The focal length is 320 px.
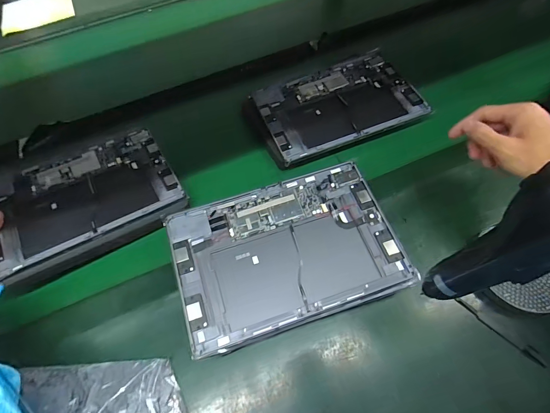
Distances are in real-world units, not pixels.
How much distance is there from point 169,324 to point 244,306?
110mm

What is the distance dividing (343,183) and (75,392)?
15.40 inches

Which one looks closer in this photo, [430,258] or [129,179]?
[430,258]

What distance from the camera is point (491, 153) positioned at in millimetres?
384

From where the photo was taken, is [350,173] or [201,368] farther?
[350,173]

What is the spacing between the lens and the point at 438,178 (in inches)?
21.29

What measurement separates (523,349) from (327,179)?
0.30 m

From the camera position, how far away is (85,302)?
423mm

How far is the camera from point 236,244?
38.8 centimetres

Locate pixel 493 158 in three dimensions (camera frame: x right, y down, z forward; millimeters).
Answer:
(261, -57, 388)

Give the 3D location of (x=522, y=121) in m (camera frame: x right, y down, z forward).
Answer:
(0.266, -0.091, 0.349)

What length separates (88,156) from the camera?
1.647ft

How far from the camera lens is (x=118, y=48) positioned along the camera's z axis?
0.72m

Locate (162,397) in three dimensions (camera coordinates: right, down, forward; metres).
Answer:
(-0.126, 0.214, 0.363)

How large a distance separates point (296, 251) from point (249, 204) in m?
0.09

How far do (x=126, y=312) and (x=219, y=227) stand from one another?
0.534ft

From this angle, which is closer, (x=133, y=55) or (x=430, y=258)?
(x=430, y=258)

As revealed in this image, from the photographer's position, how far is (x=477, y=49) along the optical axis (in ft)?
2.76

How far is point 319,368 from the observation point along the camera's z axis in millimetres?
374

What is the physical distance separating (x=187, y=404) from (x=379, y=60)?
603mm

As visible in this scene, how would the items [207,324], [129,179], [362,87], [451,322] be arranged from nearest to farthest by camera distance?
[207,324] → [451,322] → [129,179] → [362,87]

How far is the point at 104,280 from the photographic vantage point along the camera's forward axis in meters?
0.44

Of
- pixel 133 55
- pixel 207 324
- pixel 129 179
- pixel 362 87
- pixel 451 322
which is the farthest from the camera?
pixel 133 55
